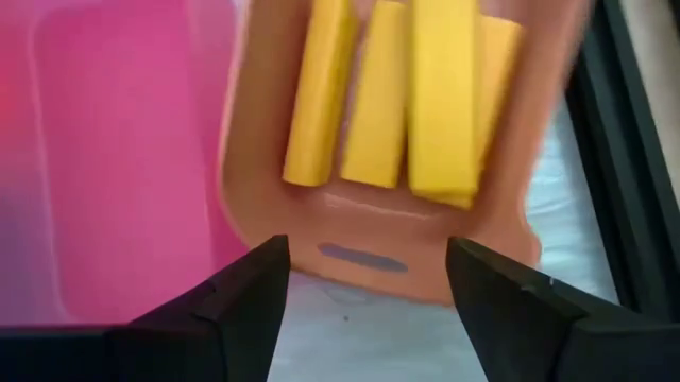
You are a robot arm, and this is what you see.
The along-axis distance from the fingertips to the yellow block seen at (x=334, y=22) works out to 6.7 cm.
To reach the yellow block seen at (x=334, y=22), the hand has to go left.
